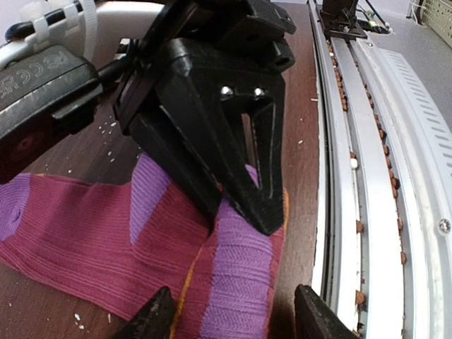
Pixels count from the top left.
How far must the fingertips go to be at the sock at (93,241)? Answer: Roughly 92 mm
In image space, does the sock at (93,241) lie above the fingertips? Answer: Yes
